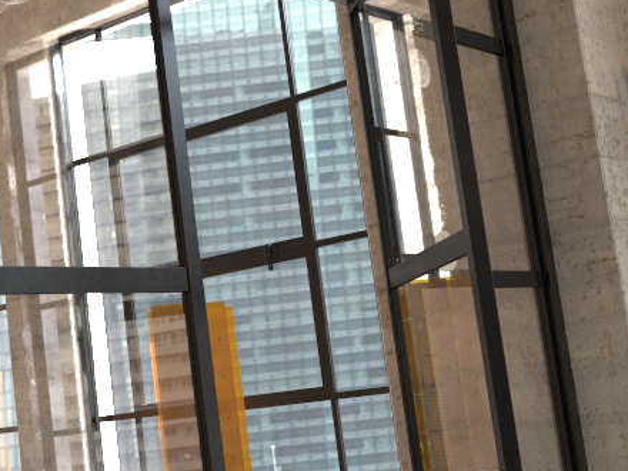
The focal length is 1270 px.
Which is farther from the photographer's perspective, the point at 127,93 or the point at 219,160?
the point at 219,160

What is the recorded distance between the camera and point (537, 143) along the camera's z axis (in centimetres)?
414

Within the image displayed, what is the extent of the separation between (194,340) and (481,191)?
145 centimetres

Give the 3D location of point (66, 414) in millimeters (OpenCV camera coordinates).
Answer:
(-465, 337, 2355)

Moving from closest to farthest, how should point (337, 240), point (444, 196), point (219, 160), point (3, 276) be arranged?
point (3, 276), point (444, 196), point (337, 240), point (219, 160)

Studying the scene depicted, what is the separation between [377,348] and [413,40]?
7.77ft

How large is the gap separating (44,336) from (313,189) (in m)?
3.00

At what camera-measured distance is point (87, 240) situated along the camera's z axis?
97.6 inches

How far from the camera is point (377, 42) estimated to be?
3.21 m

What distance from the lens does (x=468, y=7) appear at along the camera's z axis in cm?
402

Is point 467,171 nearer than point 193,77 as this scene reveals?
Yes

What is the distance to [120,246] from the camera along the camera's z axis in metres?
2.55

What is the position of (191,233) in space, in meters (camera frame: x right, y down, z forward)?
(-0.26, 0.00, 2.72)

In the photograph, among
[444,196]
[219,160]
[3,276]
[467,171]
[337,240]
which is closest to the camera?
[3,276]

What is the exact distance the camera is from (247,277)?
5469 mm

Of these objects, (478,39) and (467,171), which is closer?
(467,171)

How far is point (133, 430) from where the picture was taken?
98.0 inches

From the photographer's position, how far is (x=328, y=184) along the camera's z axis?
17.2 ft

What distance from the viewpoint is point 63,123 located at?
248cm

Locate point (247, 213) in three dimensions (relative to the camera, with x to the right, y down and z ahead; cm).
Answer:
(-29, -10, 548)

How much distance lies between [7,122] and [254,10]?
127 inches

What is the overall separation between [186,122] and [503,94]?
1.99 metres
